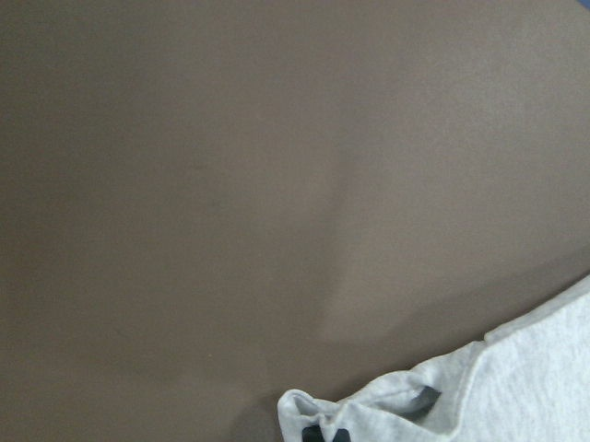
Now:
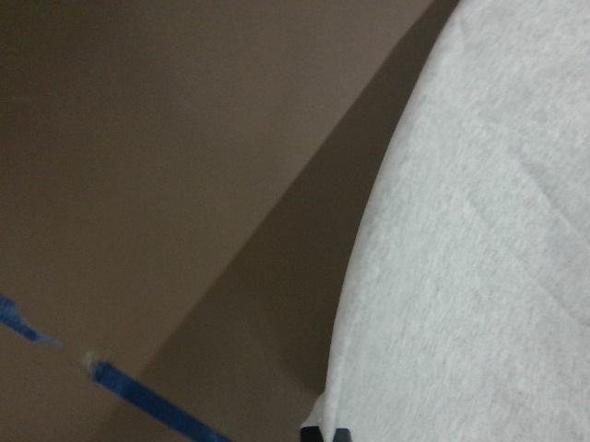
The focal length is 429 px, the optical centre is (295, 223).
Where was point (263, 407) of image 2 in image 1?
out of view
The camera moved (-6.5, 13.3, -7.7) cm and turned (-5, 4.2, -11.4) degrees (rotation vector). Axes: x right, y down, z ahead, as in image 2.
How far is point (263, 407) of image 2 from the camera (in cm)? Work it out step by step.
Same point in image 1: out of view, so can't triangulate
Estimated depth ~ 24.4 cm
